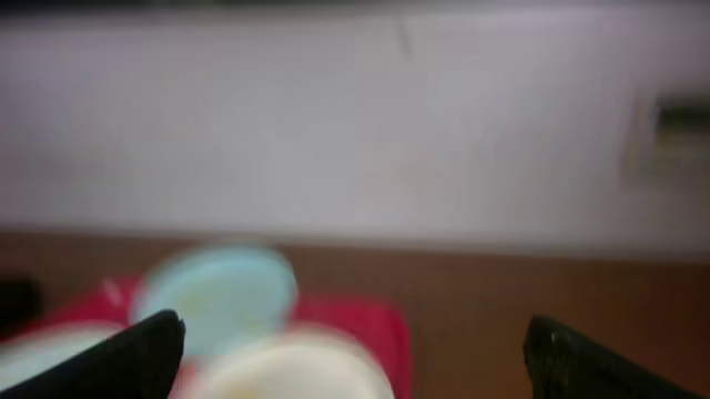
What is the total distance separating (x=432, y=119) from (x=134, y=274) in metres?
0.517

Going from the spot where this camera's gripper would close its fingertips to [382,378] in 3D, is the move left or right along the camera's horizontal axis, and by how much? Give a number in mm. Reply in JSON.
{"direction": "right", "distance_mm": 28}

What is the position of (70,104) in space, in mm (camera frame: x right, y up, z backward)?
(-510, 169, -646)

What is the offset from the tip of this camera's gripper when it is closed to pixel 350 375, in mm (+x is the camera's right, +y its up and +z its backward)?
(-1, -132, -242)

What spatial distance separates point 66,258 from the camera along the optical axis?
1.904ft

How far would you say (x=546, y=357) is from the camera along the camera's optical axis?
8.4 centimetres

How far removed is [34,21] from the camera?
60.8cm

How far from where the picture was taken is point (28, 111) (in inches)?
25.93

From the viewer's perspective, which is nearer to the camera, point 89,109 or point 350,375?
point 350,375

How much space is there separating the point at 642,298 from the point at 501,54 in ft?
1.267

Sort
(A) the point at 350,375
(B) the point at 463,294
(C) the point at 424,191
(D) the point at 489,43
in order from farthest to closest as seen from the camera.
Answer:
(C) the point at 424,191 > (D) the point at 489,43 > (B) the point at 463,294 > (A) the point at 350,375

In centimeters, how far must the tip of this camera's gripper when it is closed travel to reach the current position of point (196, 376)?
29.8

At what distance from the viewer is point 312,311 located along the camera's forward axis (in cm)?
43.7

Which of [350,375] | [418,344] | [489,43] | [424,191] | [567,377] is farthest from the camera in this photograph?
[424,191]

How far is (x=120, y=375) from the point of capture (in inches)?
2.79

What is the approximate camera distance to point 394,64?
56.7 centimetres

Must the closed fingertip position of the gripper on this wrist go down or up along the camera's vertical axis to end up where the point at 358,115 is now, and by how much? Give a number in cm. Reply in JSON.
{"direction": "up", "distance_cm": 17.1}

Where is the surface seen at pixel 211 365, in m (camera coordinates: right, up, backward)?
(-0.132, -0.157, -0.335)

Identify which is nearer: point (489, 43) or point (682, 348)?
point (682, 348)

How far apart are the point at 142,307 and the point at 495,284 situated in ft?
1.477

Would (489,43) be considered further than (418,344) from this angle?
Yes

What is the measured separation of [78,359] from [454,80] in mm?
583

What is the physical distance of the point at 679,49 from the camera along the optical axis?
518mm

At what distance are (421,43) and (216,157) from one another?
0.398m

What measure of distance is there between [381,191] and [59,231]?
2.047ft

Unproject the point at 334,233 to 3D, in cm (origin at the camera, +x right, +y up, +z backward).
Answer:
(-3.1, -6.4, -65.7)

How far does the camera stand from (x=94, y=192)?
0.695 meters
